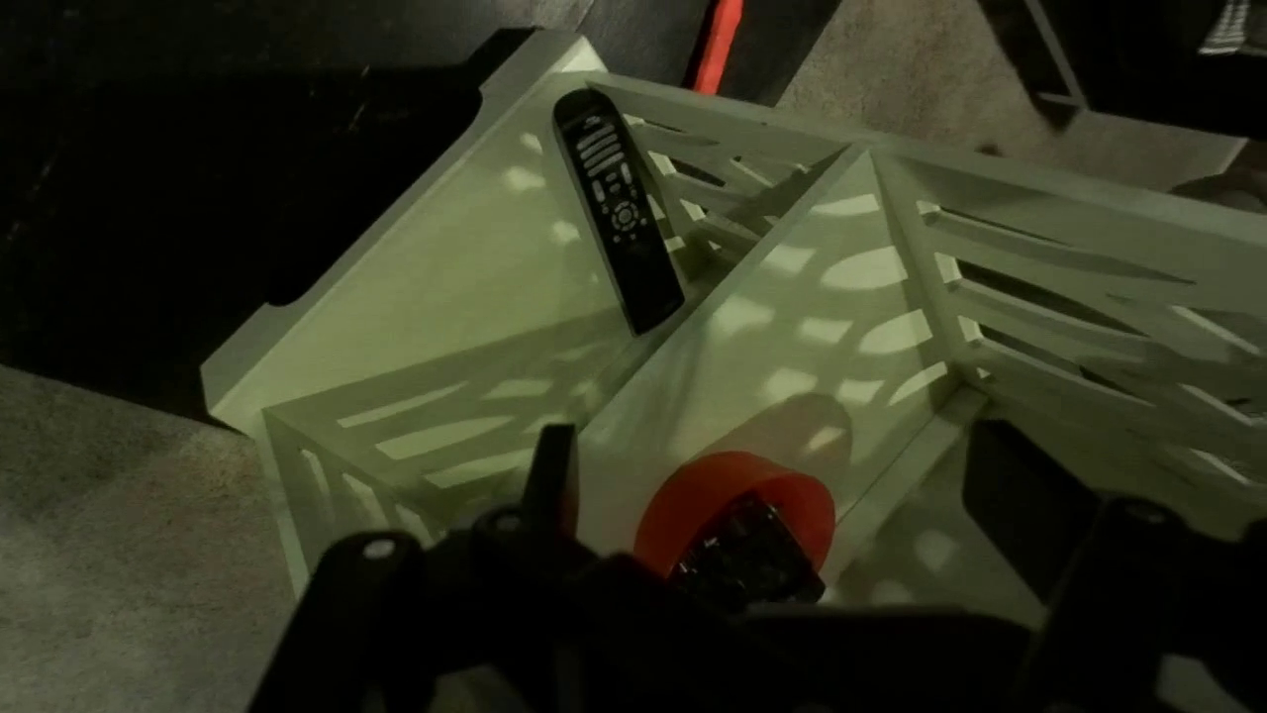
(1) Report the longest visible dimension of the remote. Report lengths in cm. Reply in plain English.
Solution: Approximately 22.8 cm.
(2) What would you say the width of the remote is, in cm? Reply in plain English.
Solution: About 5.5 cm, judging by the image.
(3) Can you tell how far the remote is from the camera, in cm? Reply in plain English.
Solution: Estimated at 64.0 cm.
